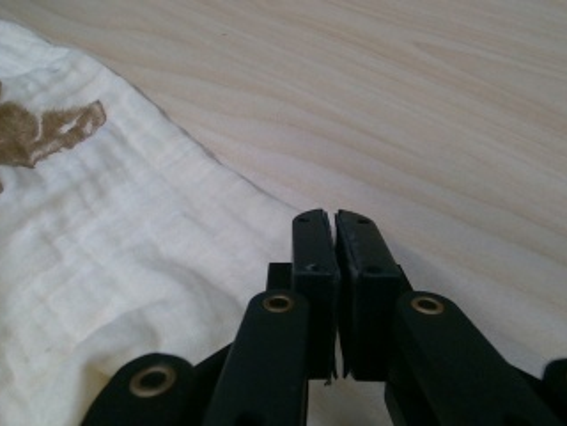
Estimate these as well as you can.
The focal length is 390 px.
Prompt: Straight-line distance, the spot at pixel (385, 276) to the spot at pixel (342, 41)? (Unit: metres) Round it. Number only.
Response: 0.13

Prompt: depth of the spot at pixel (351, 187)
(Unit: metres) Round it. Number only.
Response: 0.13

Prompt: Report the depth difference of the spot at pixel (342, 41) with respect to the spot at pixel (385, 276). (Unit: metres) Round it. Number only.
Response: 0.10

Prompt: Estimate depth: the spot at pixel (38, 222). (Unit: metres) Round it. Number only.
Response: 0.14

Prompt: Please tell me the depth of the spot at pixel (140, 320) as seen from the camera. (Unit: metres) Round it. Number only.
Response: 0.09

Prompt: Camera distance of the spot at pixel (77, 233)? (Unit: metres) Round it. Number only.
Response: 0.14

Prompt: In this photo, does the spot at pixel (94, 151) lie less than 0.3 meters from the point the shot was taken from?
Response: Yes.

